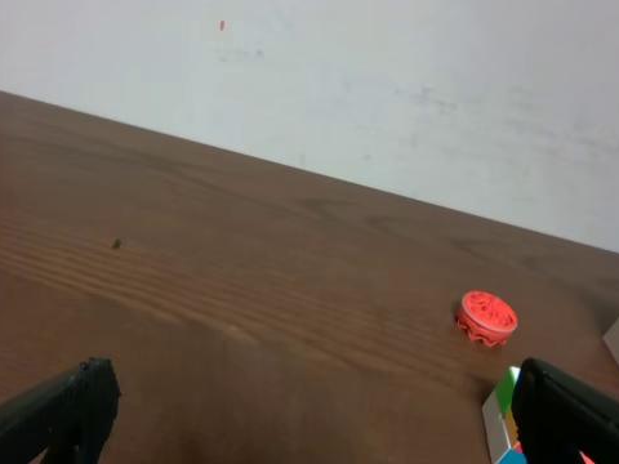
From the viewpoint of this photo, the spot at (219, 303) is 353 millimeters away.
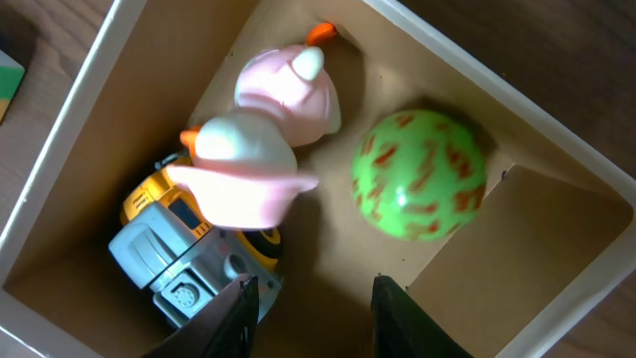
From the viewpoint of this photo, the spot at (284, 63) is 157 millimeters away.
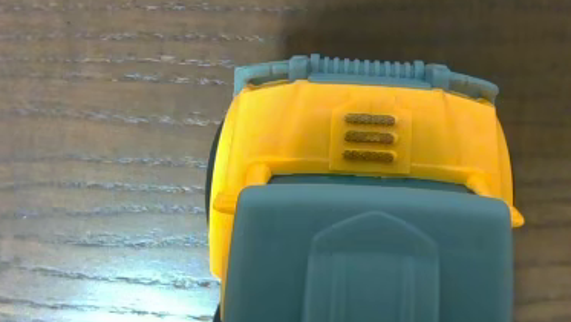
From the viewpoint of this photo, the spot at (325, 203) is 73 millimeters away.
